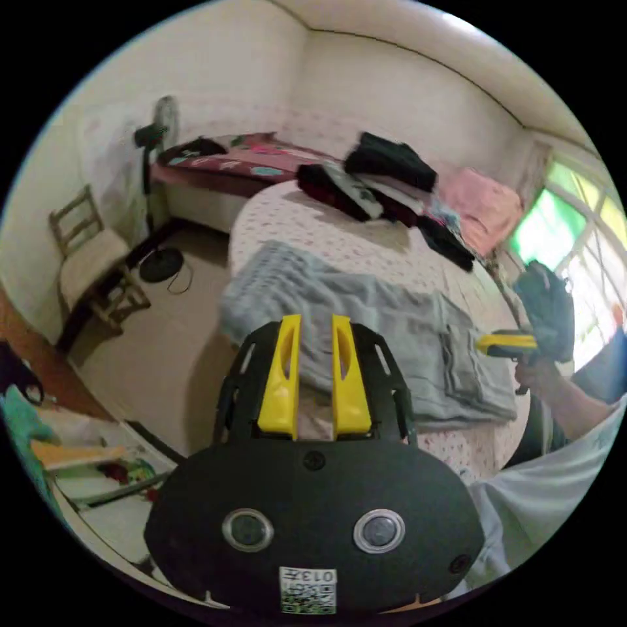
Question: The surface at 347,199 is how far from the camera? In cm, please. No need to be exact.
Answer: 68 cm

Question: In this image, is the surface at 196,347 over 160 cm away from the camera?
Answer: No

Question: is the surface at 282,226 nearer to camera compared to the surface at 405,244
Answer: Yes

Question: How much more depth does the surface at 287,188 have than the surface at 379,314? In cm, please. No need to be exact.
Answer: 38 cm

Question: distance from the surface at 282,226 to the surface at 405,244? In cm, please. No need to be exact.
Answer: 56 cm

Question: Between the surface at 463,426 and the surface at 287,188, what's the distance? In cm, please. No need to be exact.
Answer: 115 cm

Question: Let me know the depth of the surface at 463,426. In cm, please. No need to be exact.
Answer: 33 cm

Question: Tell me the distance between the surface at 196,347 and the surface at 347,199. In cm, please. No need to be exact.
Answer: 139 cm

